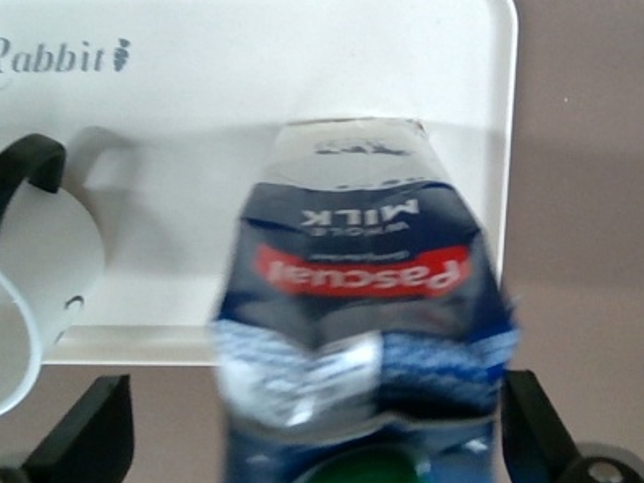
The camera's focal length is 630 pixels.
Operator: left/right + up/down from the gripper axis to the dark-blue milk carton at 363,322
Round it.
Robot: right 0 inches, up 1 inch
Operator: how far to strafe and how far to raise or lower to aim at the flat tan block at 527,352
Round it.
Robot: can't see any flat tan block
